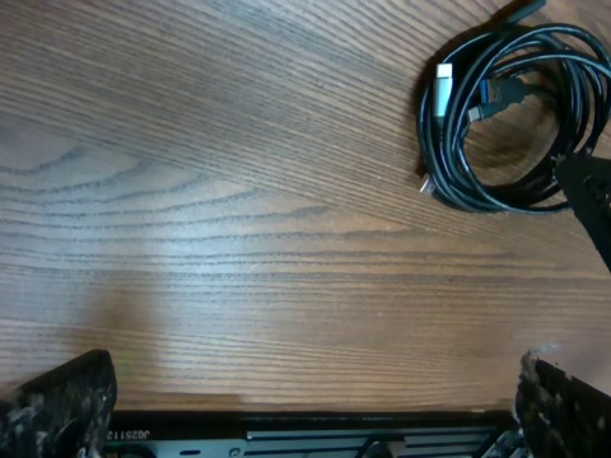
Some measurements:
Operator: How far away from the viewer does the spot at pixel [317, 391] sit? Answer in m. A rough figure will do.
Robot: Around 0.37 meters.
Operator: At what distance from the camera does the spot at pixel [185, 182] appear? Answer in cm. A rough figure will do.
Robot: Looks like 23 centimeters.
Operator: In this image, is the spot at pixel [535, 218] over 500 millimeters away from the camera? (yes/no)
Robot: no
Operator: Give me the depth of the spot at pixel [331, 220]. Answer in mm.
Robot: Looks like 273 millimeters.
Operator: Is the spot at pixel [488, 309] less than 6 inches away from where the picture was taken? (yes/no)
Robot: no
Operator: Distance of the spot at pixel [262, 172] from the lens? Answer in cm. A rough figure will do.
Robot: 24 centimeters.
